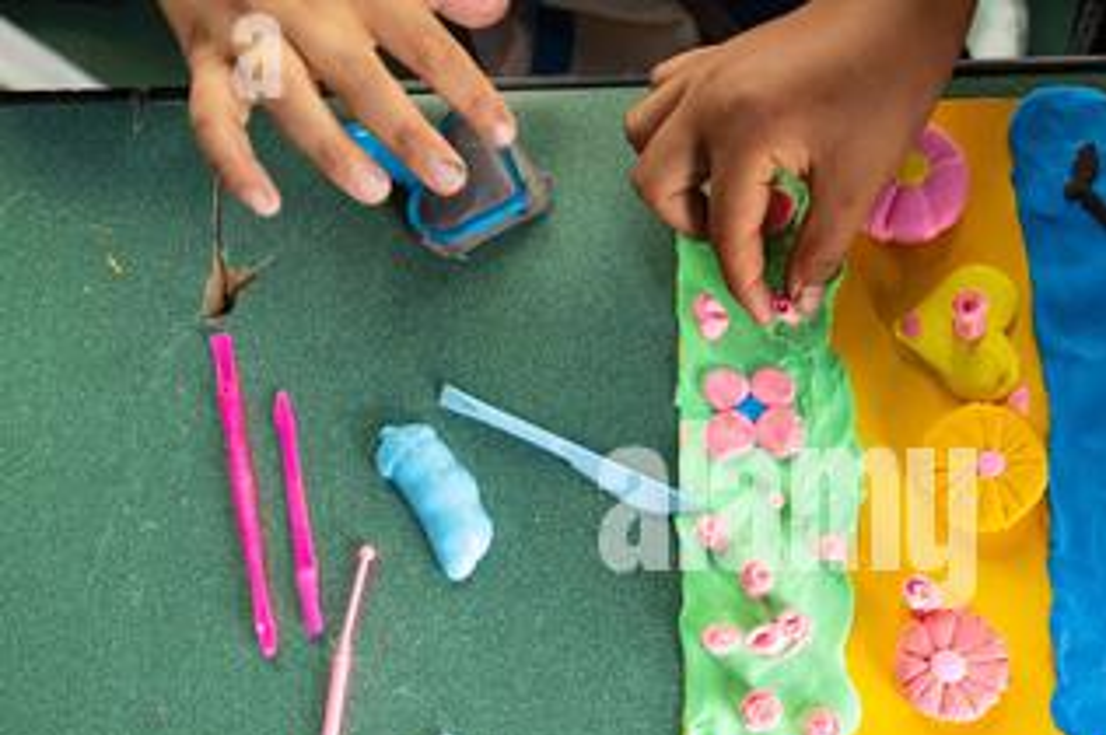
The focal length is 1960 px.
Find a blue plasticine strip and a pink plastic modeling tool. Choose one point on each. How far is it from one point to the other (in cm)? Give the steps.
Blue plasticine strip: at (1097, 432), depth ≈ 76.7 cm
Pink plastic modeling tool: at (243, 488), depth ≈ 76.2 cm
Offset across the image ≈ 33.4 cm
Depth offset = 76.7 - 76.2 = 0.5 cm
Total distance = sqrt(offset across the image^2 + depth offset^2) = sqrt(33.4^2 + 0.5^2) = 33.4 cm
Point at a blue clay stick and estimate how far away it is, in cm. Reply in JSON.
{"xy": [439, 495], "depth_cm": 75.1}
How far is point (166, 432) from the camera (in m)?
0.77
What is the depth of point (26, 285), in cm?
78.3
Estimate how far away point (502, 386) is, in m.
0.77
